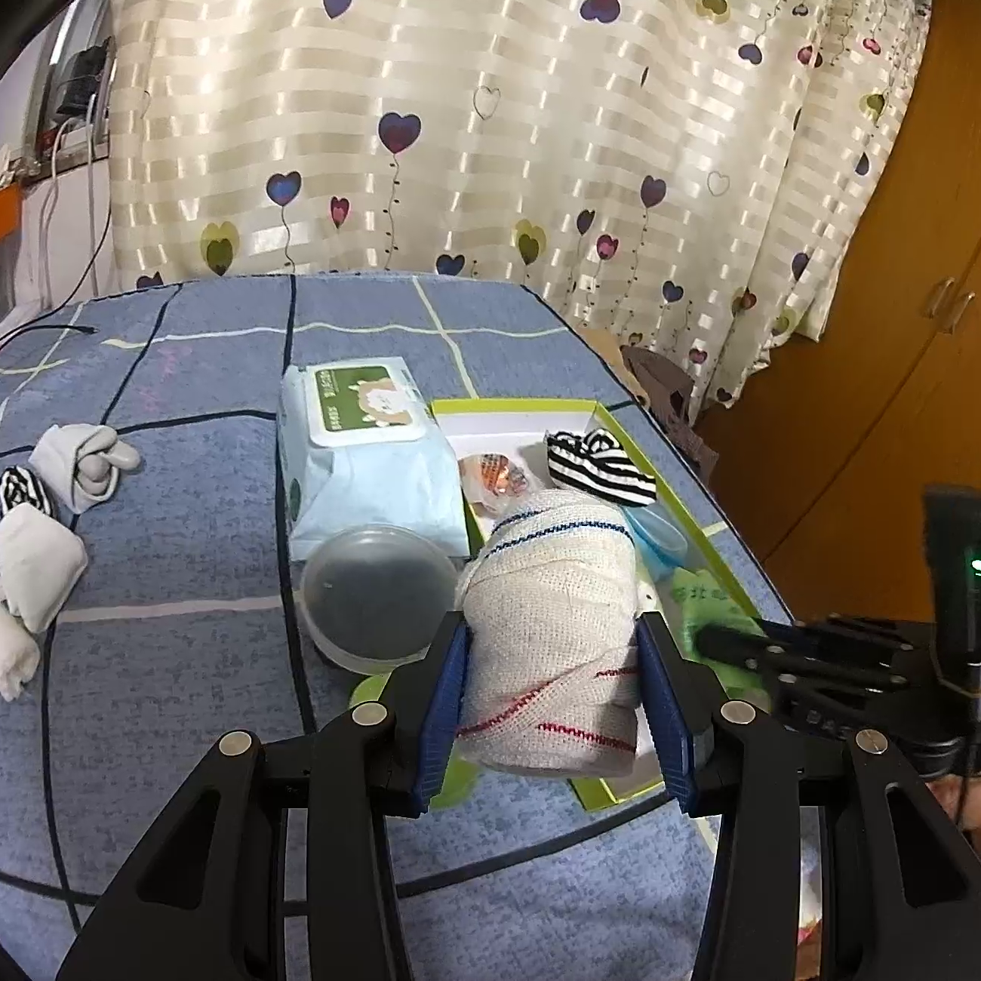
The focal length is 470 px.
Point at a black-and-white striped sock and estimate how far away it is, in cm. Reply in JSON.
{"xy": [595, 465], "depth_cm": 30.9}
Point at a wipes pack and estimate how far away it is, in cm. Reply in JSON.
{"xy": [364, 451], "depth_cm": 21.7}
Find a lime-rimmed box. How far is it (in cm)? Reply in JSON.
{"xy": [511, 427], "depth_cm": 36.2}
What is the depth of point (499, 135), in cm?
49.6
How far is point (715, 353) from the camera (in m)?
0.956
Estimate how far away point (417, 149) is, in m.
0.488
